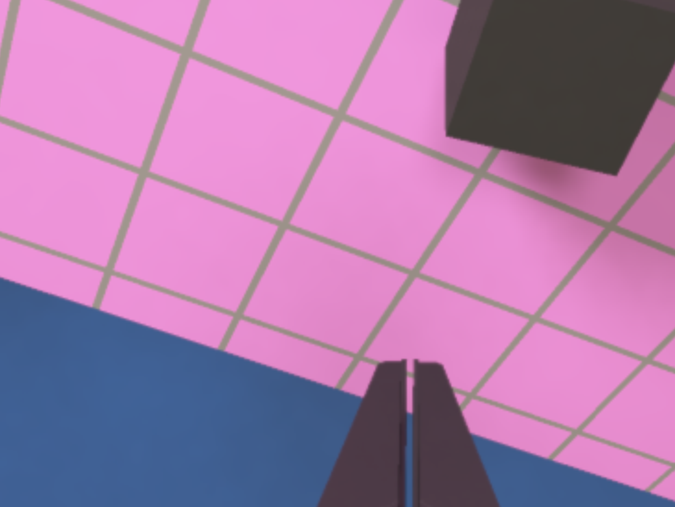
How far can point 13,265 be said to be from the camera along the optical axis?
0.29m

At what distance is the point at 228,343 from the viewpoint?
30.5 centimetres

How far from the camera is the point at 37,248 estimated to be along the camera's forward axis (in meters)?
0.28

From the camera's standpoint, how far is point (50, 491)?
1793 mm

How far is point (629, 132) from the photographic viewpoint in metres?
0.19

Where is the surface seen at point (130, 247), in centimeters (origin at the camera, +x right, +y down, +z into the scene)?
(-6.5, -0.2, 27.9)

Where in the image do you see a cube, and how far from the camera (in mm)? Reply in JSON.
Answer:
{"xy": [563, 37], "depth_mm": 174}

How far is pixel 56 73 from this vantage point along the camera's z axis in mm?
239

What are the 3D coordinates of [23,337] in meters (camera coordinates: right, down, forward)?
(-0.518, 0.138, 1.495)

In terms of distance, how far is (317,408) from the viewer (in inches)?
61.17

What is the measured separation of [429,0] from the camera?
0.705 feet

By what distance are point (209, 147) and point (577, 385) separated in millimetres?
152
